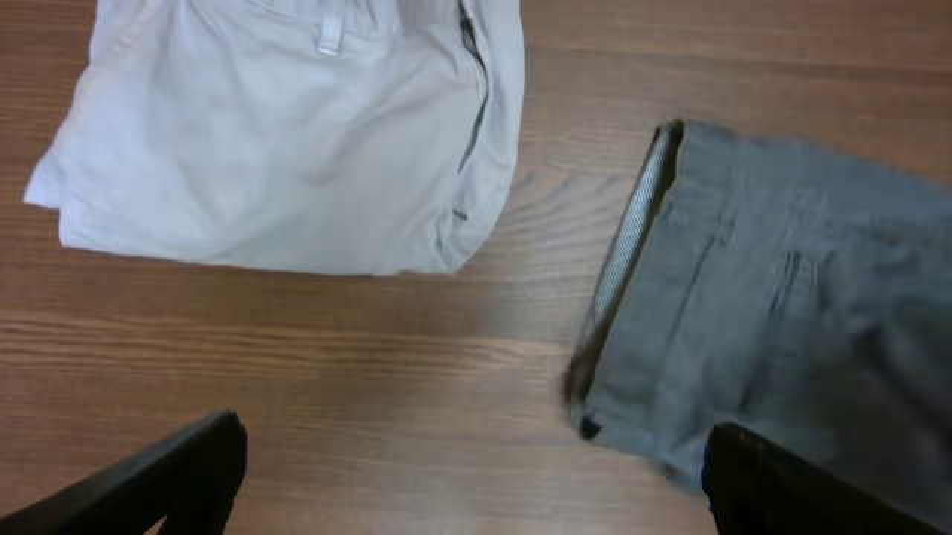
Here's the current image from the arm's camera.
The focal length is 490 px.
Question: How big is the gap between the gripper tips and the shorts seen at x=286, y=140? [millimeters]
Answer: roughly 258 mm

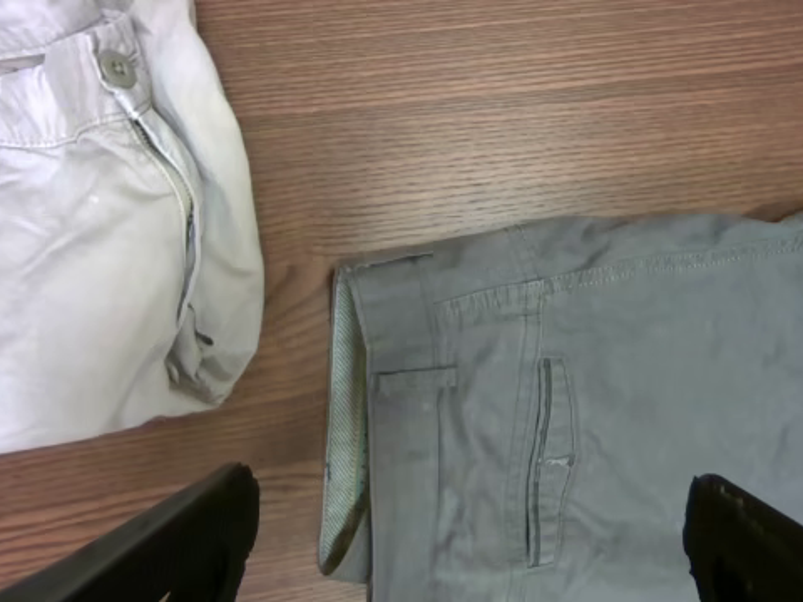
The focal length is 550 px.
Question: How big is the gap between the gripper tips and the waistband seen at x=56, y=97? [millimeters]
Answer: roughly 302 mm

